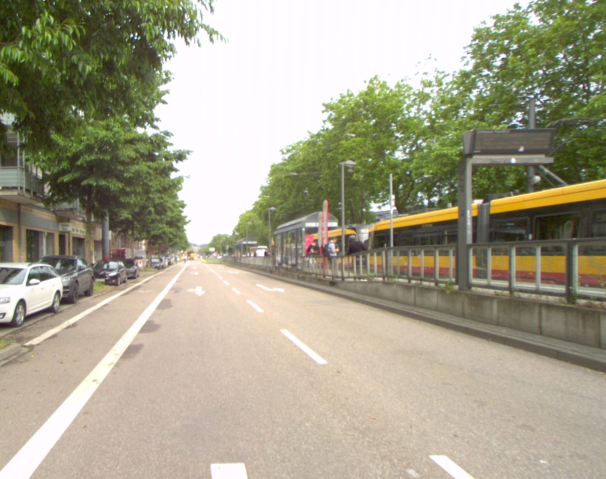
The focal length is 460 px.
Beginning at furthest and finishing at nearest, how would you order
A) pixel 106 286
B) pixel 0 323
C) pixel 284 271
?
pixel 284 271, pixel 106 286, pixel 0 323

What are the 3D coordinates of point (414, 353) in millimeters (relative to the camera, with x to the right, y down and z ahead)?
(1650, 1838, 7821)

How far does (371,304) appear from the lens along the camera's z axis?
530 inches

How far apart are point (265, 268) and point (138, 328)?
24.8 meters

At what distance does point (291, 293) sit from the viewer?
1877 cm

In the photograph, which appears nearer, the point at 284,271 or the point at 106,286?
the point at 106,286

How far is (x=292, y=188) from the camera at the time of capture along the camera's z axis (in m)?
61.5

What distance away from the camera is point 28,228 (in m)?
21.6

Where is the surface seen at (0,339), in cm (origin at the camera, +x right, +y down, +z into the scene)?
(-640, 211, 837)

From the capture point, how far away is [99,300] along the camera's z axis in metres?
16.7

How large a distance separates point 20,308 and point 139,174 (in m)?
10.6

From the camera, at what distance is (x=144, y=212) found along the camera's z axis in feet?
124

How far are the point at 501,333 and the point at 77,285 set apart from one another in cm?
1235

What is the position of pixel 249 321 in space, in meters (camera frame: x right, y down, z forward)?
(-1.42, 2.03, 11.14)

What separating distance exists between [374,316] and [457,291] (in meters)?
2.26

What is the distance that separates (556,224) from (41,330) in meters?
18.5

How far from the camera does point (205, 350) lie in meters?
7.85

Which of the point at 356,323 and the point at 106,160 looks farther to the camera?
the point at 106,160

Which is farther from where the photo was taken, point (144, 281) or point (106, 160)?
point (144, 281)

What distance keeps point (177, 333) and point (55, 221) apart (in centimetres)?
2130

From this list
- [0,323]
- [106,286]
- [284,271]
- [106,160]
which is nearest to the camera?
[0,323]

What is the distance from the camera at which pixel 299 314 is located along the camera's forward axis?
40.5ft

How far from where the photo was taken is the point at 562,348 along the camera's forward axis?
7556mm
